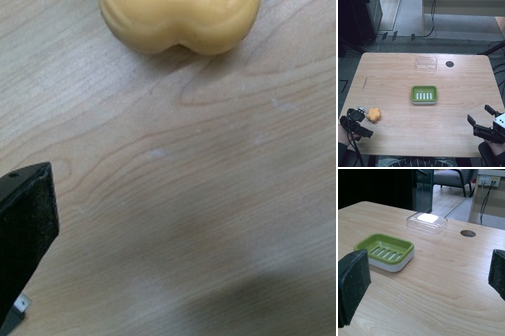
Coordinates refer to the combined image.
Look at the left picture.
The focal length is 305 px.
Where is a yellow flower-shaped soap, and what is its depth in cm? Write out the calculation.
Location: (179, 24)
Opposite edges: (109, 28), (251, 28)
Span in the image = 251 - 109 = 142 px
Physical span: about 4.4 cm
Depth = focal length * physical span / span in the image = 305 * 4.4 / 142 = 9.5 cm
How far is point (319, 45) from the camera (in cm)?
11.6
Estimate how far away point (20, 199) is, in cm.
7.2
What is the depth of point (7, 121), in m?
0.129
